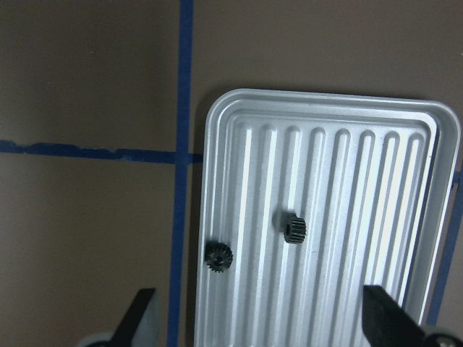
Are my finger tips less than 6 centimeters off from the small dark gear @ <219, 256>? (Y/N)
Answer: N
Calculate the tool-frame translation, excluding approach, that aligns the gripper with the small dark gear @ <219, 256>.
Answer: left 2.3 centimeters, then down 2.5 centimeters
